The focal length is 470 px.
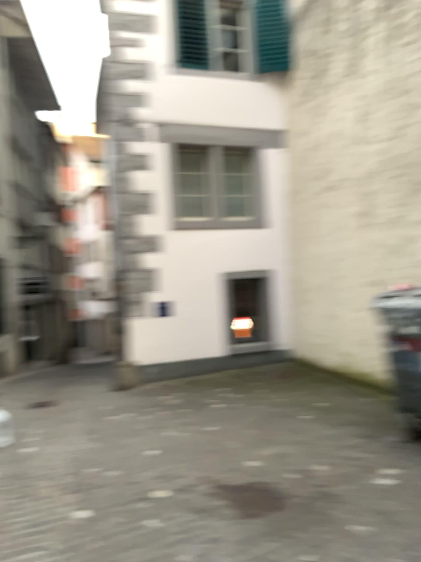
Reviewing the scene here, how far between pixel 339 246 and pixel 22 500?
3.38 metres

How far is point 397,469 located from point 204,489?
1.43 metres

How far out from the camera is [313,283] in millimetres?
2211

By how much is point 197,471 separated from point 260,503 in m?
0.79

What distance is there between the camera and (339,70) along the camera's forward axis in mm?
1958

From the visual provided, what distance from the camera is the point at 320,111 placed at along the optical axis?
2.19 meters

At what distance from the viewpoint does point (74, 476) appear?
4113 millimetres

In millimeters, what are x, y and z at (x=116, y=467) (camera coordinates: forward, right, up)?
(4199, -842, -1665)

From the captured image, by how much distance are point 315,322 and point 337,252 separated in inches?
17.6

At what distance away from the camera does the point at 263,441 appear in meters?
4.45

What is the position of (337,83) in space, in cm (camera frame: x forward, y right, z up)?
(194, 52, 80)

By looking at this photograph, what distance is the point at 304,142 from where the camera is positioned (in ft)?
8.49

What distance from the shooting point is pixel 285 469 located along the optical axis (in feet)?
12.3

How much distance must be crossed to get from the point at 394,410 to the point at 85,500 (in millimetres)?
2927

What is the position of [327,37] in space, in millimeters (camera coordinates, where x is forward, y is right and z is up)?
(2342, 570, 1194)

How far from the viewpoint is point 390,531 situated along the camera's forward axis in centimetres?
270

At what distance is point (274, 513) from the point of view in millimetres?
3061
